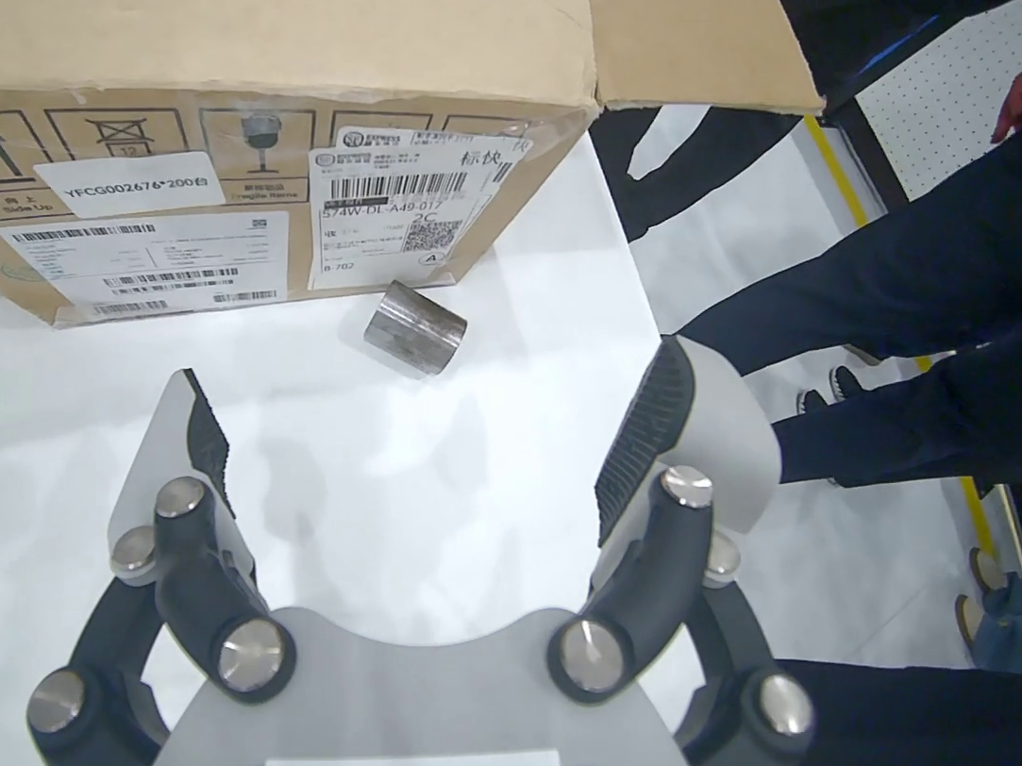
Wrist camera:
[INFO] the short steel cylinder z-depth (centimeters): 25
[INFO] the short steel cylinder measured width (centimeters): 5
